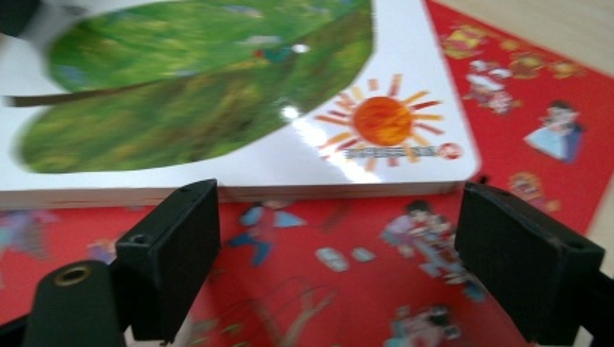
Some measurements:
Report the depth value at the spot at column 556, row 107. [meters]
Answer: Estimated at 0.130 m.
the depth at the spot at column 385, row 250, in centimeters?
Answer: Approximately 10.2 cm.
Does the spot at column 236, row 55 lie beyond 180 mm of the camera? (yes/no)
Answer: No
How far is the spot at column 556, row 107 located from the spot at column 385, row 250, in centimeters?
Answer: Just about 9.8 cm.
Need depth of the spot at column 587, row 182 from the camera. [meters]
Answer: The camera is 0.113 m from the spot at column 587, row 182.
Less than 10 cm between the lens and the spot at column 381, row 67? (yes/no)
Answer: No
